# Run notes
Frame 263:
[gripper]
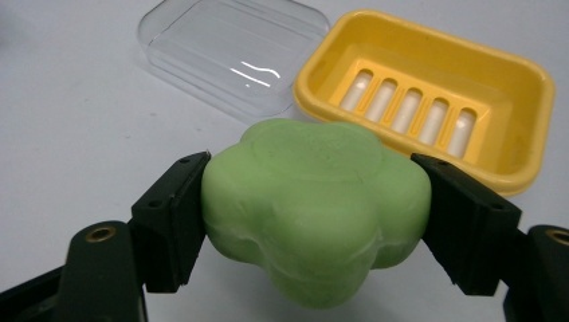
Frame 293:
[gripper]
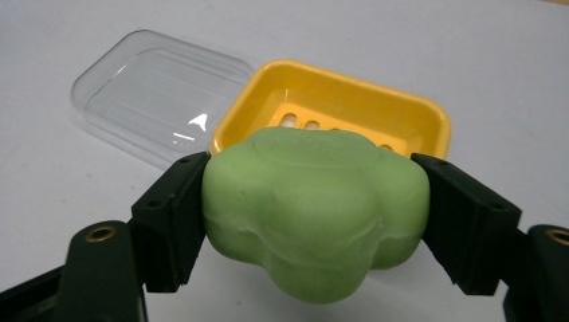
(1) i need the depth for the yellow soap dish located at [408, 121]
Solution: ~190mm
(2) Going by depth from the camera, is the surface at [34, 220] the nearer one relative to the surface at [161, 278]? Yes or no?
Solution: no
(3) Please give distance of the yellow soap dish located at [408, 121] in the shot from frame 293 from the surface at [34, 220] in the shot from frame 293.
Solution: ~255mm
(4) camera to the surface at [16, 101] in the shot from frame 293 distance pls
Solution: ~246mm
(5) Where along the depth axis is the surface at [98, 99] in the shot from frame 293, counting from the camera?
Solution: ~241mm
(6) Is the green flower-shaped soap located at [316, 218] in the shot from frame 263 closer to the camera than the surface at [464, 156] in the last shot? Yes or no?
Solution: yes
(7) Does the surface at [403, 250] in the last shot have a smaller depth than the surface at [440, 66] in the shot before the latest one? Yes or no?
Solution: yes
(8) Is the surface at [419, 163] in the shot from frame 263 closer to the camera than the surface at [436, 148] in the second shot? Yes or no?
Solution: yes
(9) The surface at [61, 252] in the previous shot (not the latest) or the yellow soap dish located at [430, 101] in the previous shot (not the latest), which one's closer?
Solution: the surface at [61, 252] in the previous shot (not the latest)
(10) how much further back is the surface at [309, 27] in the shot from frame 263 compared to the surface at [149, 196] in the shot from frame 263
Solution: ~167mm
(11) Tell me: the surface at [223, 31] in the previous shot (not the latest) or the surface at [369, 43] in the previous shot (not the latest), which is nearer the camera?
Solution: the surface at [369, 43] in the previous shot (not the latest)
